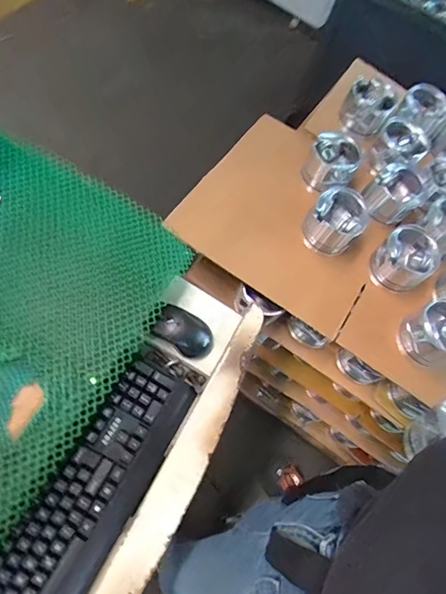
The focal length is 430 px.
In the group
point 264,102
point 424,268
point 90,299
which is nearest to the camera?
point 90,299

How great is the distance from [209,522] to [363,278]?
0.818 m

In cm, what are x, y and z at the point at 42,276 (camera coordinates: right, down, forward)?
(-25.2, -2.9, 60.7)

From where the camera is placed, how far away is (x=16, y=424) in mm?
524

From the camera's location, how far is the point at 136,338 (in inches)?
23.72

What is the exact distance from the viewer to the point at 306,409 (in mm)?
1143

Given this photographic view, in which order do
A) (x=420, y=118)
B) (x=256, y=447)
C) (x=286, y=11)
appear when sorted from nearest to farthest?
(x=420, y=118) → (x=256, y=447) → (x=286, y=11)

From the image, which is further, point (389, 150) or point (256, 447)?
point (256, 447)

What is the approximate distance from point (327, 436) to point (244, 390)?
277 mm

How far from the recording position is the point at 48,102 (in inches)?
80.78

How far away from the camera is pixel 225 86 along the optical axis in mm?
1530

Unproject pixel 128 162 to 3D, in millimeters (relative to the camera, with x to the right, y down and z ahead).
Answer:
(-469, -665, 2150)

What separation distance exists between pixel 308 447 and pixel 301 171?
2.713ft

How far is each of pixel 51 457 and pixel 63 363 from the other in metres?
0.115

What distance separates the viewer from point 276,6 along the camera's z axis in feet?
7.012

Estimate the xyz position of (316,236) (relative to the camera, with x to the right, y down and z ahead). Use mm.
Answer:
(191, -124, 888)

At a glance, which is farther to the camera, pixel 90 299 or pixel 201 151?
pixel 201 151

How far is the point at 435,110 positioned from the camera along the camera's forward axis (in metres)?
1.098

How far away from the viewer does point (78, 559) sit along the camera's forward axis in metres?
0.574

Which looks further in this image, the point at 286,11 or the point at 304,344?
the point at 286,11

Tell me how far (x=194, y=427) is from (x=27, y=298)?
0.305 meters

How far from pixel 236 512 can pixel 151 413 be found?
0.774 metres

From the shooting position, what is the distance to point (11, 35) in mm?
1875
